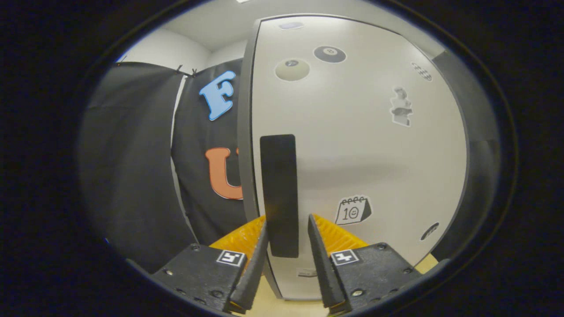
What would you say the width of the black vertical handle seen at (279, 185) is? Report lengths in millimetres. It measures about 29 millimetres.
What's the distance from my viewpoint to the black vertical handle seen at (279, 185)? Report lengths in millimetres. Estimated at 118 millimetres.
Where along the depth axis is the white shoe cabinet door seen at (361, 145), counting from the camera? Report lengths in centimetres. About 13 centimetres from the camera.
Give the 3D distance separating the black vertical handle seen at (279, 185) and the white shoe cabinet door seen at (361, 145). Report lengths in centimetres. About 10 centimetres apart.
